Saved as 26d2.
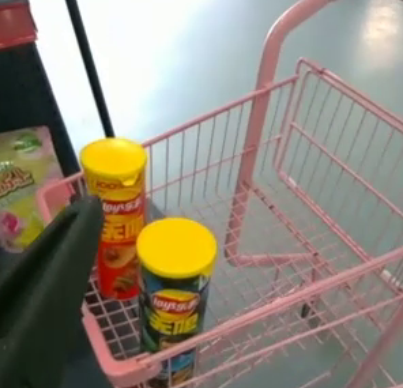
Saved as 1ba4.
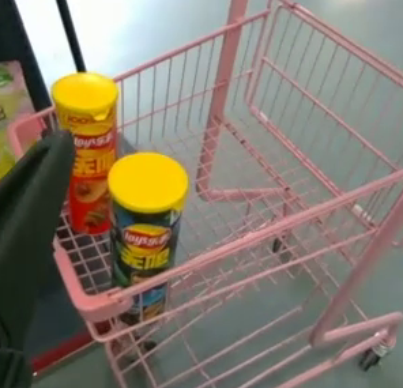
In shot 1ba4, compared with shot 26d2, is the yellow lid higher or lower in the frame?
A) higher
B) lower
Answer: A) higher
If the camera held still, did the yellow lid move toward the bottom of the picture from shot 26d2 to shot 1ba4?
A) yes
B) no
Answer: B) no
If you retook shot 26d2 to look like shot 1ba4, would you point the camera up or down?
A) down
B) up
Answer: A) down
